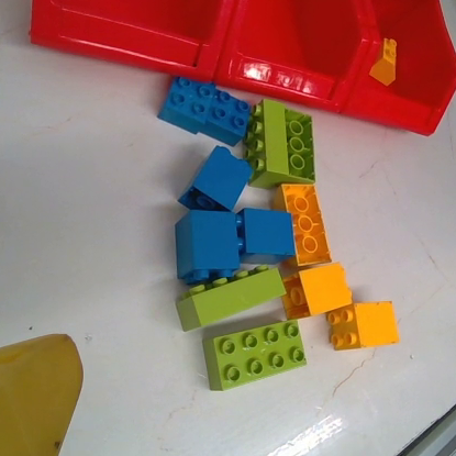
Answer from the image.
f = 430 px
Q1. Suppose the small yellow block located at (358, 324) is centered in the frame; which way should the camera turn to center the blue brick located at (217, 187) instead, left or right?
A1. left

Q2. In an unmirrored copy of the camera image, which side of the small yellow block located at (358, 324) would the blue brick located at (217, 187) appear on: right or left?
A2. left

